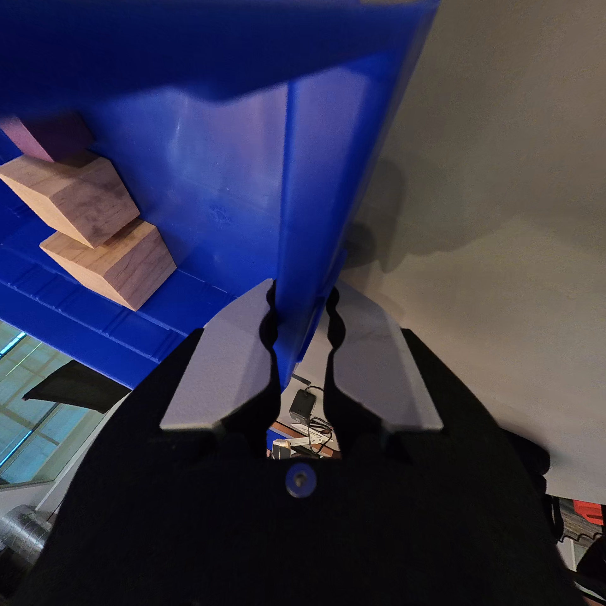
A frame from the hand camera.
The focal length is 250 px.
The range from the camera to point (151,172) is 14.5 centimetres.
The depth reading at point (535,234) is 8.6 centimetres.
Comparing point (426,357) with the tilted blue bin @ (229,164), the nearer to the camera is point (426,357).
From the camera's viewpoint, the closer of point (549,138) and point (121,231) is point (549,138).
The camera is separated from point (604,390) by 13.0 centimetres.
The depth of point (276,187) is 12.0 centimetres.
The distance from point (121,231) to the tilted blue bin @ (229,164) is 11.2 centimetres.
